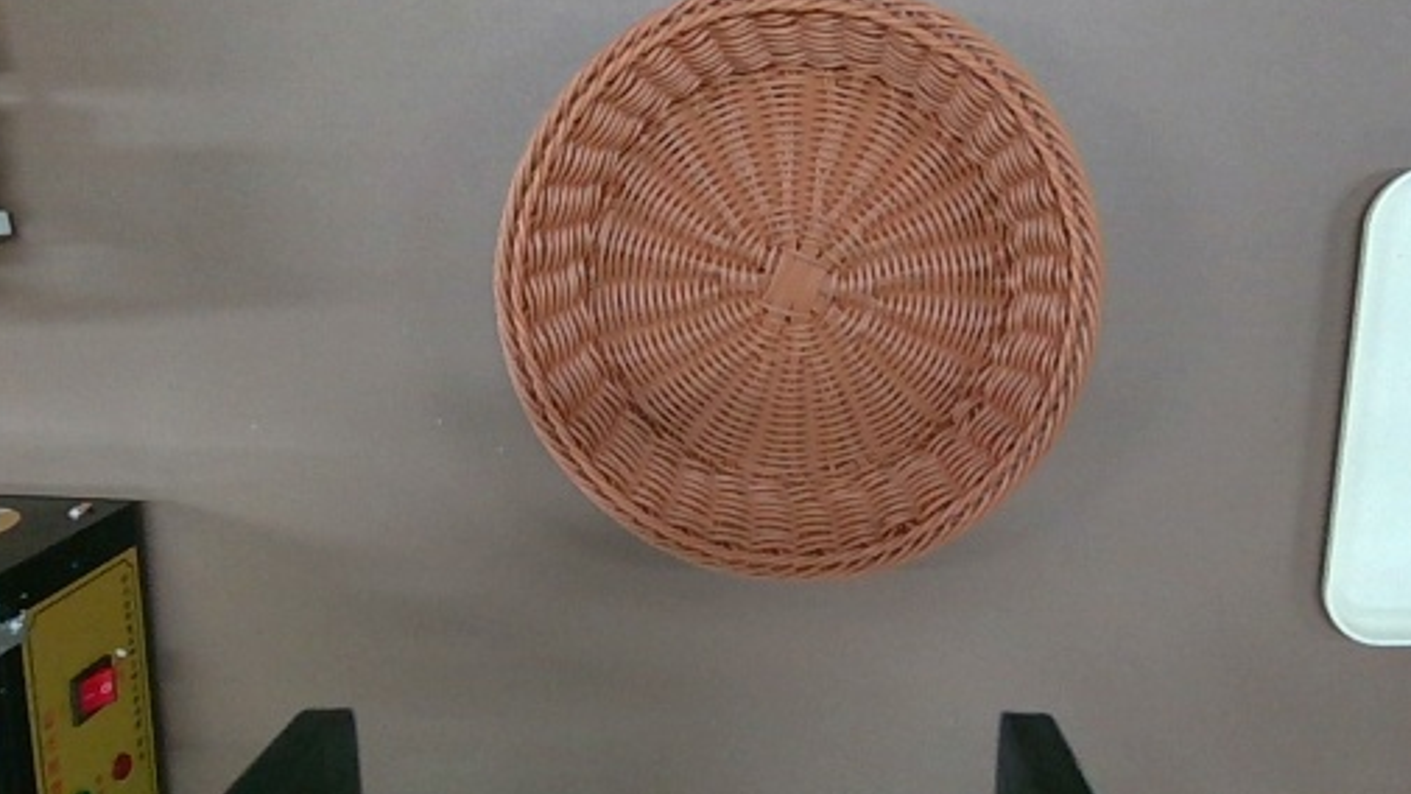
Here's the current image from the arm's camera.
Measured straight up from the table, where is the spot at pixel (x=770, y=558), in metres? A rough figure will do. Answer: 0.05
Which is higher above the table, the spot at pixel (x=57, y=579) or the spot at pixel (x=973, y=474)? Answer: spot at pixel (x=57, y=579)
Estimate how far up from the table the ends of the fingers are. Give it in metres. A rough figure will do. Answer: 0.43
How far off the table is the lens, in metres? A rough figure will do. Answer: 0.58
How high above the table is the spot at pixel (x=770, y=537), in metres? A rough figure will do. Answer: 0.04
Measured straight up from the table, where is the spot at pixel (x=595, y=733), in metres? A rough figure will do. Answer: 0.00
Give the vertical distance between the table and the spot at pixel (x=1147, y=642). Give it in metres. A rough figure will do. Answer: 0.00
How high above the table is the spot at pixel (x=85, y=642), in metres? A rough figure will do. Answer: 0.07
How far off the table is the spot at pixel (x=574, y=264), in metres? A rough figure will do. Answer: 0.02
